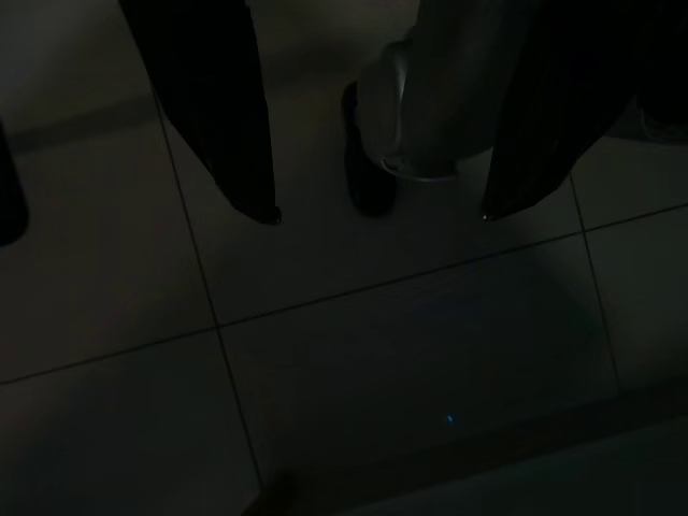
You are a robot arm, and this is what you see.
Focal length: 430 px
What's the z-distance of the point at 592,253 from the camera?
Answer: 64.9 cm.
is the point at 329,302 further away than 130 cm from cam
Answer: No.
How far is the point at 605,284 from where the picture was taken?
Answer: 65.4 cm.
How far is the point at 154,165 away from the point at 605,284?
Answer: 70.5 cm.
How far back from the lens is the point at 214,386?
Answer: 64.5 cm.
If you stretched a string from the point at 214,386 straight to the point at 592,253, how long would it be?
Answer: 61.2 cm.
